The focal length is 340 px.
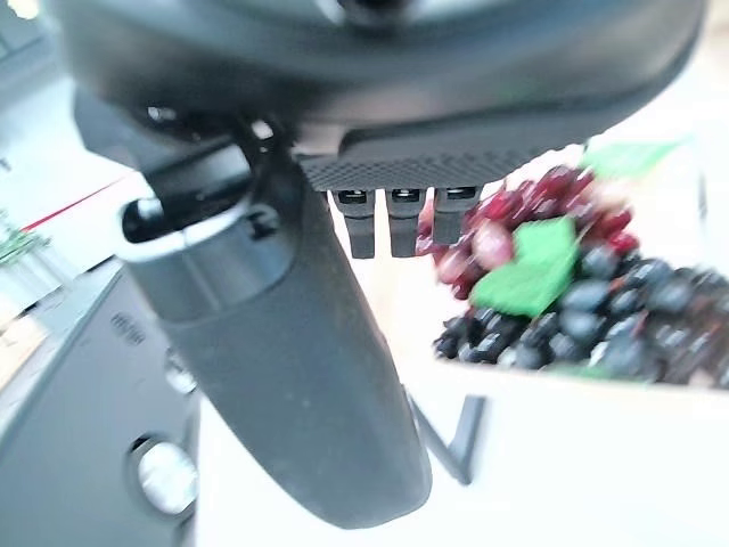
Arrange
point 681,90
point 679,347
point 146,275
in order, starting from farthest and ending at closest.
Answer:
point 681,90, point 679,347, point 146,275

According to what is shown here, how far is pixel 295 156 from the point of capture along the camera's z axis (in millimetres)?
64

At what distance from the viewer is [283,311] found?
2.14 inches

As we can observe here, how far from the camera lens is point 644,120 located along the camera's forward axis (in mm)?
256

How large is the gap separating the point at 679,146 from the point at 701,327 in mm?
139

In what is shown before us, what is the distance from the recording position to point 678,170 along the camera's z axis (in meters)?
0.235

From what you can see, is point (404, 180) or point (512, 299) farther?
point (512, 299)

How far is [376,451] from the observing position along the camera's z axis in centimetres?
7.0

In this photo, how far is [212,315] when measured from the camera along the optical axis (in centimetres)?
5.2

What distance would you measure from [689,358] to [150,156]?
0.784 feet

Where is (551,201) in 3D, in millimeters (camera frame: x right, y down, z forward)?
(121, -54, 225)

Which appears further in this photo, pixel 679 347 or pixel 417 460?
pixel 679 347

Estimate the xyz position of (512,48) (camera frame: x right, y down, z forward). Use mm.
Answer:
(18, -28, 42)

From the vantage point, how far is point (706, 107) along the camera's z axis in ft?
0.758

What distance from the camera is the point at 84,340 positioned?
0.818m

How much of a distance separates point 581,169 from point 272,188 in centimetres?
25.3

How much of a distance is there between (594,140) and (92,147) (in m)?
0.327

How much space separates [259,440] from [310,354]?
0.069 feet

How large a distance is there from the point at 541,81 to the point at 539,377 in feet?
0.703

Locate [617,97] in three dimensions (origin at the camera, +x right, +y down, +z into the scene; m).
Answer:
(0.035, -0.026, 0.049)

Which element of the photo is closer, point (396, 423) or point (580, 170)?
point (396, 423)

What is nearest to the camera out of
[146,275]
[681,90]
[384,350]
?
[146,275]

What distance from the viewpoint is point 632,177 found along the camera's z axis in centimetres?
25.1
